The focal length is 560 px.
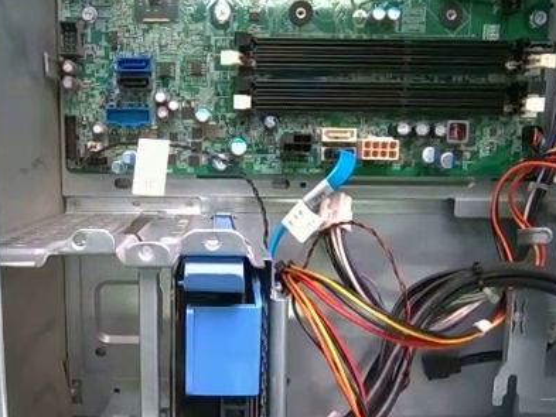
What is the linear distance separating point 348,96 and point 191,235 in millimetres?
164

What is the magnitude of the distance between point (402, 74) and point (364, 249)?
9.3cm

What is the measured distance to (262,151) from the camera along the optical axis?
29.2 cm

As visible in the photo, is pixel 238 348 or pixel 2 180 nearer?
pixel 238 348

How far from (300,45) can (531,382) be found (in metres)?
0.196

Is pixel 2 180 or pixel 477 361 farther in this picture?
pixel 477 361

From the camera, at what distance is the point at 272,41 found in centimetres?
28.2

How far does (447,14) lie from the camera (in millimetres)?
296

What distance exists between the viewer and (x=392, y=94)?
11.47 inches

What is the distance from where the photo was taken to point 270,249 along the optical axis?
243 mm

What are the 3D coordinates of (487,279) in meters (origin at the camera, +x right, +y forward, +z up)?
(0.096, 0.269, -0.033)

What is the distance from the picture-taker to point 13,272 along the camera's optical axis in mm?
214

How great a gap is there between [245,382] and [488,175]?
202 mm

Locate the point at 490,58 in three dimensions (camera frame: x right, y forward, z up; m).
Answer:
(0.104, 0.294, 0.074)

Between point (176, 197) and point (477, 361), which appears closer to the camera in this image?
point (176, 197)

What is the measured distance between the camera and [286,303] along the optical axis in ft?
0.550

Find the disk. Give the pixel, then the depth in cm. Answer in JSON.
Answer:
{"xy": [222, 342], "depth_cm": 15.4}

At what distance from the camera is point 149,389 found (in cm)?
15.6
